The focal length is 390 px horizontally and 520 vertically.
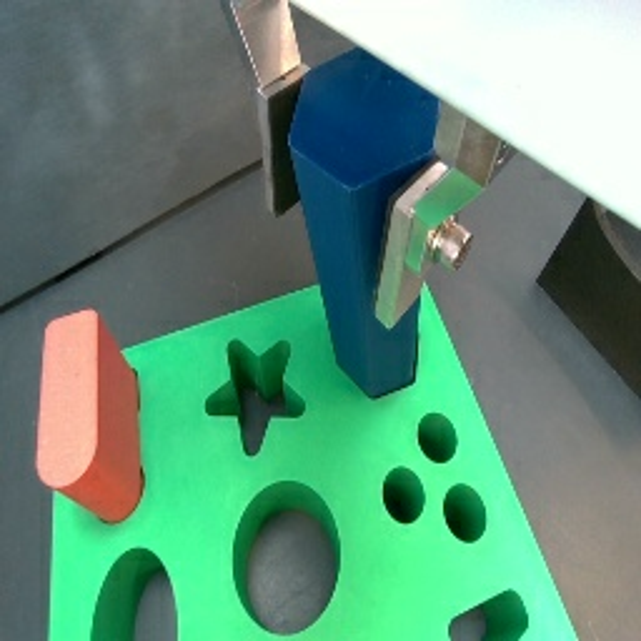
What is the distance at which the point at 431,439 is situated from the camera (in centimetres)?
23.6

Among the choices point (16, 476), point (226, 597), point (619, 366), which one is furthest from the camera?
point (619, 366)

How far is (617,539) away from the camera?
0.239 m

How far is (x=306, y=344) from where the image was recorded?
0.776ft

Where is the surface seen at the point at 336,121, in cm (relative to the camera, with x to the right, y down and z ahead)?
(0.8, -5.1, 13.1)

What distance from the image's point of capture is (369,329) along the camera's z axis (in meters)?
0.174

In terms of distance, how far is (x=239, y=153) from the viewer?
360 millimetres

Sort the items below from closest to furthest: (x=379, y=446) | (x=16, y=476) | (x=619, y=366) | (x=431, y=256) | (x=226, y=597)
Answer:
(x=431, y=256), (x=226, y=597), (x=379, y=446), (x=16, y=476), (x=619, y=366)

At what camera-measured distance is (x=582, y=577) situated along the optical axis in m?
0.230

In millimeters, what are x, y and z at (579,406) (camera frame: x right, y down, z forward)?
(189, 44, 275)

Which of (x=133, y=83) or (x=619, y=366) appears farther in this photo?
(x=133, y=83)

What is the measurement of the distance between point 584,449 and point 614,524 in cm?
3.6

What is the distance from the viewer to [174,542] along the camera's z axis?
19.1cm

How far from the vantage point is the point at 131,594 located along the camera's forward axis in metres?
0.211

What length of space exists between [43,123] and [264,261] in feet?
0.605

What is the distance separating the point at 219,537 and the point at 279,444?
0.045 metres

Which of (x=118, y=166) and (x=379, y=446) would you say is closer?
(x=379, y=446)

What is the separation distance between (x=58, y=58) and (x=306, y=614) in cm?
34.1

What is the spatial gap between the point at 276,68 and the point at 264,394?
0.531 feet

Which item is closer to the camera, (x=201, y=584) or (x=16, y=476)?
(x=201, y=584)

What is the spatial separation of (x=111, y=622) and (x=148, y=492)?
50 mm

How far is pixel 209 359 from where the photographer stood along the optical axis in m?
0.233

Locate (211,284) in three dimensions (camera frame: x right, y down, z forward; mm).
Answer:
(-82, -24, 317)
